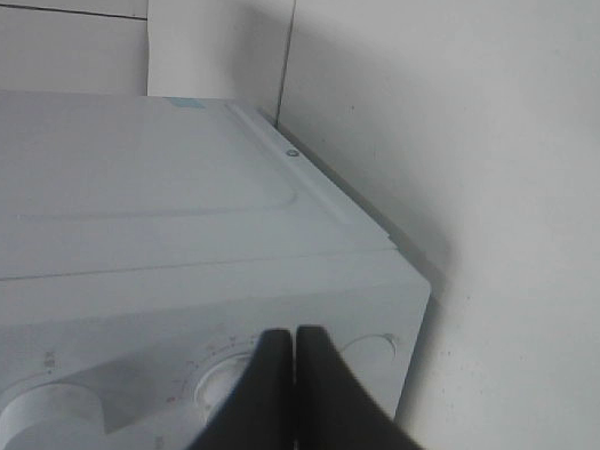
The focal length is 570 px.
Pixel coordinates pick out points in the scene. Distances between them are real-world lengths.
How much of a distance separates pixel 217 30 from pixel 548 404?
470 mm

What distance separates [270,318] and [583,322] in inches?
4.41

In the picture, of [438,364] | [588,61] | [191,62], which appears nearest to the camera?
[588,61]

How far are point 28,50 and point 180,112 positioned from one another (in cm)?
45.7

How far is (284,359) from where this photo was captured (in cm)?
10.2

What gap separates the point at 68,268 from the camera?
0.214m

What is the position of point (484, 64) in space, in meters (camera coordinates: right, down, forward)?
(0.075, -0.066, 0.238)

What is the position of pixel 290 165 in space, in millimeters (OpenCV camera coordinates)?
(-6, -37, 351)

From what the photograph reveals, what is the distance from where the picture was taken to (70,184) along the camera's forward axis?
27.1cm

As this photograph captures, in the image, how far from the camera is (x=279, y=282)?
0.775ft

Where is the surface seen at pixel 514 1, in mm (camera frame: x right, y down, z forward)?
(82, -86, 224)

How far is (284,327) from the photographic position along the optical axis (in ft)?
0.775

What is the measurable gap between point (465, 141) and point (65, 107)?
0.822ft

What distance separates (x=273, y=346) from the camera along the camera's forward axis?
0.107m

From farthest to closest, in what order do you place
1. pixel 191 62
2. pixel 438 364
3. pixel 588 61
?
pixel 191 62 → pixel 438 364 → pixel 588 61

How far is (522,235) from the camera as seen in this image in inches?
8.59

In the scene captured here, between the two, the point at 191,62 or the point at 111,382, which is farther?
the point at 191,62

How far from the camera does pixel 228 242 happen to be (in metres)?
0.256

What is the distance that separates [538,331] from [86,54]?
72.0 centimetres

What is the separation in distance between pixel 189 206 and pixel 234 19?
29.7 centimetres

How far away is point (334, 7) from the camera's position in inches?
14.02

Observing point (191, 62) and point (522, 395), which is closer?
point (522, 395)

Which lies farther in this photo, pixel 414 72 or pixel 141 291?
pixel 414 72
